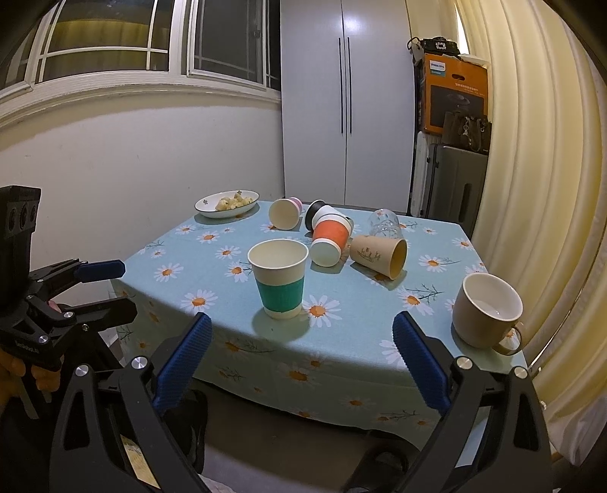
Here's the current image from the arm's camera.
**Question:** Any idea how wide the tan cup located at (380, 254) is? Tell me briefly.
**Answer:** 0.057 metres

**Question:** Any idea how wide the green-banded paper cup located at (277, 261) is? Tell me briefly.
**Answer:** 0.061 metres

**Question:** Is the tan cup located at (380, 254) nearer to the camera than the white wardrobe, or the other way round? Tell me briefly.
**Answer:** That would be the tan cup.

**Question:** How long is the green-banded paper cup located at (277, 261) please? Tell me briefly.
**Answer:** It's 0.105 metres long.

